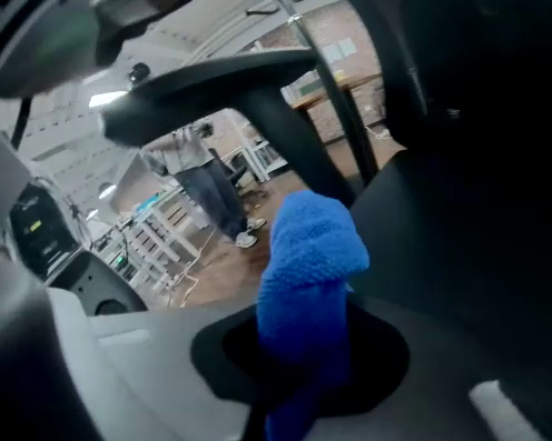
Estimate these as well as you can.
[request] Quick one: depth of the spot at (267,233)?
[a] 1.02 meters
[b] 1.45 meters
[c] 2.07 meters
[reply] b
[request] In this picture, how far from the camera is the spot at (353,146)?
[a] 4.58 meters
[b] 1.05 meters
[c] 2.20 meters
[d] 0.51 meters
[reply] d
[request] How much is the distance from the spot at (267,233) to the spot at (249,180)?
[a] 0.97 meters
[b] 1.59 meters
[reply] b
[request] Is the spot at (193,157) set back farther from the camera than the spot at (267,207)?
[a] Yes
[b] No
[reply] b
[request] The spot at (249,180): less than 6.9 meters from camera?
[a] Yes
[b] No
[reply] a
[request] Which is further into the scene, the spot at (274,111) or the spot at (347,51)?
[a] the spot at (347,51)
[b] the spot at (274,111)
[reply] a
